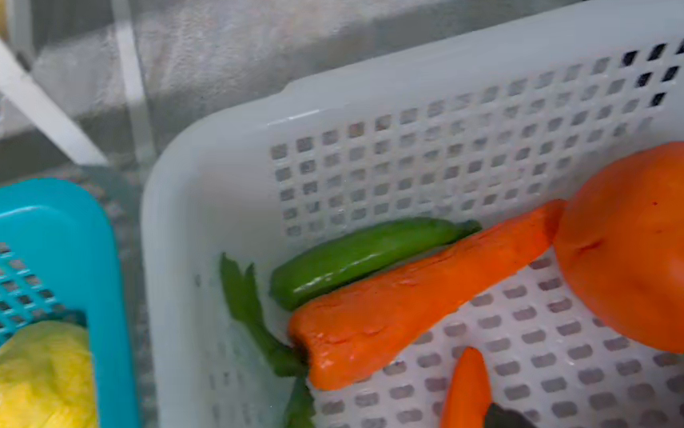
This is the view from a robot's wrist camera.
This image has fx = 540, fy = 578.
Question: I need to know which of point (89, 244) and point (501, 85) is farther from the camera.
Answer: point (501, 85)

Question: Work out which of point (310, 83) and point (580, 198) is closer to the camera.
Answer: point (310, 83)

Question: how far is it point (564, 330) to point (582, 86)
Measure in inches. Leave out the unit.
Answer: 4.2

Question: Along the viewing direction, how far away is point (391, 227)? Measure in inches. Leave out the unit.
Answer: 10.4

